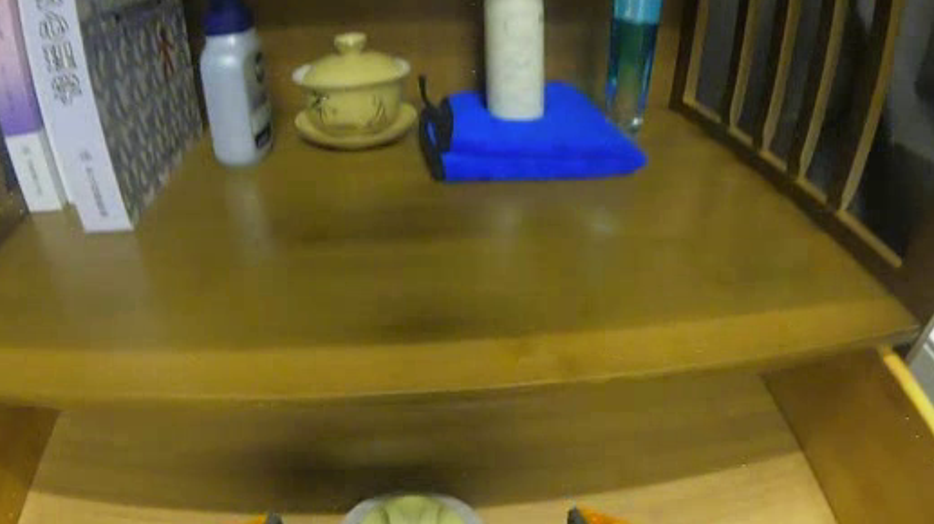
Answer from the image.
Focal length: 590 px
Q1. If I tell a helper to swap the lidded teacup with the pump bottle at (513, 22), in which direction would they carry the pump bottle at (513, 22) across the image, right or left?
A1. left

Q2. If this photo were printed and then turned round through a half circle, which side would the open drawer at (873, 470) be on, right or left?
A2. left

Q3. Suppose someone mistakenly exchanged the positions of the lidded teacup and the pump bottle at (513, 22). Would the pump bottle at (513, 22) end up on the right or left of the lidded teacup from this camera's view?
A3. left

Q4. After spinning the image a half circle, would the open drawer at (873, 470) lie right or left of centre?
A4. left

